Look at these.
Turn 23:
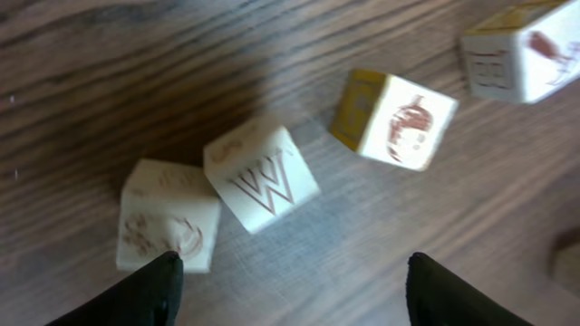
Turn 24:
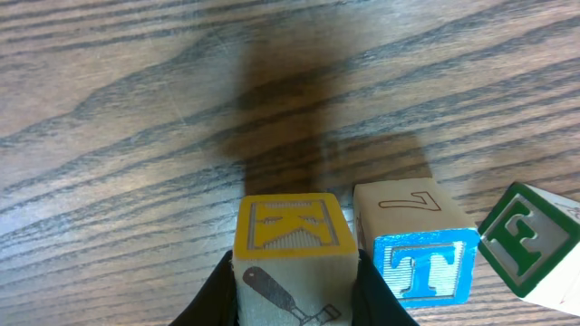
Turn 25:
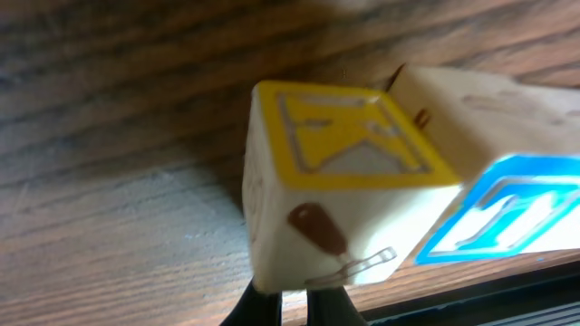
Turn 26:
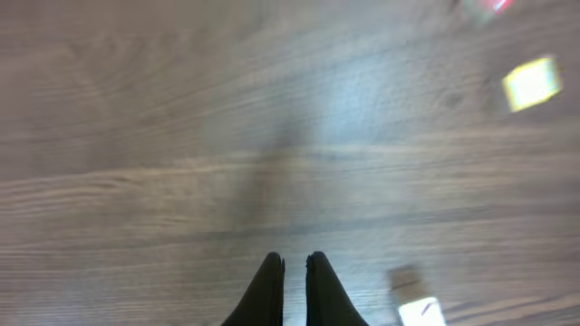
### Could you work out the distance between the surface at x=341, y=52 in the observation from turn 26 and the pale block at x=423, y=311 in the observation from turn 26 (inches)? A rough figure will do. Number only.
10

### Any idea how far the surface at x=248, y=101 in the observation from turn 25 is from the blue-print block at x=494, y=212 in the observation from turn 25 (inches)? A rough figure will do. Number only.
2

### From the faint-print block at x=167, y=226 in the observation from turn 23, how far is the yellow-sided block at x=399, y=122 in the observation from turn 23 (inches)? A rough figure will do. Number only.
3

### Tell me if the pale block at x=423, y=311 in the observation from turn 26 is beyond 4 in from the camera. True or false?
true

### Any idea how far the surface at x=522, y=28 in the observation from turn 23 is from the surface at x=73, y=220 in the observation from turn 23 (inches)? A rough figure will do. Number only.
7

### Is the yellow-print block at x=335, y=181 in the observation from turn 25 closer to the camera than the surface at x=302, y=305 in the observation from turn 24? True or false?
true

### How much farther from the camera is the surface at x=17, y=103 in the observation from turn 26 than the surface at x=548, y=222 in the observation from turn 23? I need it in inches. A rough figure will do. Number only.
4

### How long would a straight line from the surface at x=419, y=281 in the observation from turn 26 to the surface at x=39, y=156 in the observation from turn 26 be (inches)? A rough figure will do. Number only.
15

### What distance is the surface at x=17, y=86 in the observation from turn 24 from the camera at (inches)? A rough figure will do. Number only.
4

